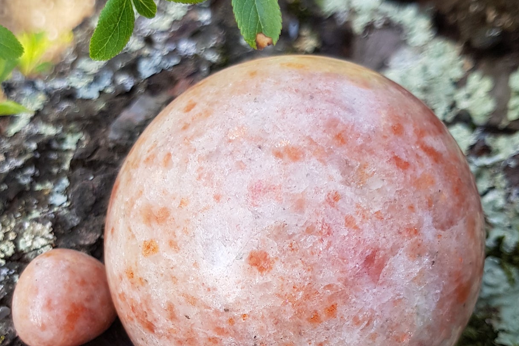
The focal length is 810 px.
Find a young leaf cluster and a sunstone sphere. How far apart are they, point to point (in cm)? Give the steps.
Young leaf cluster: pixel (142, 1), depth ≈ 16.4 cm
Sunstone sphere: pixel (293, 244), depth ≈ 16.8 cm
Offset in the image plane ≈ 5.8 cm
Depth offset = 16.8 − 16.4 = 0.4 cm
Straight-line distance = √(offset in the image plane² + depth offset²) = √(5.8² + 0.4²) = 5.8 cm
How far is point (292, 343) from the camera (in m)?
0.172
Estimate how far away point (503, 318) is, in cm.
22.6
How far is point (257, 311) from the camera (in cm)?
17.0
